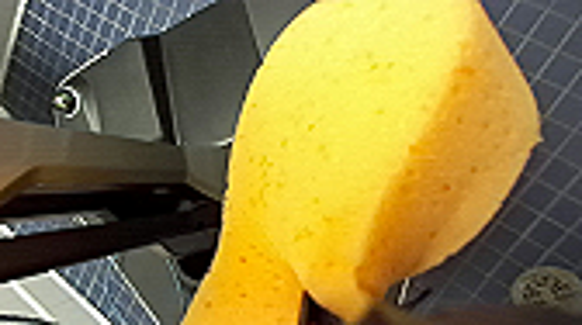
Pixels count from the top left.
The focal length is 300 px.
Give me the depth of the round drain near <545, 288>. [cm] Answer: 60.0 centimetres
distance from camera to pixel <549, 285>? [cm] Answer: 59.8 centimetres
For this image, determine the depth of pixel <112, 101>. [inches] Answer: 20.2 inches
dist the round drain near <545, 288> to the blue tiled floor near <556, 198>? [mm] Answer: 186 millimetres
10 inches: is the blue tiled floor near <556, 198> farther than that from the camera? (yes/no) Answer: yes
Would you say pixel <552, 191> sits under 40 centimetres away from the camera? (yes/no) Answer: no
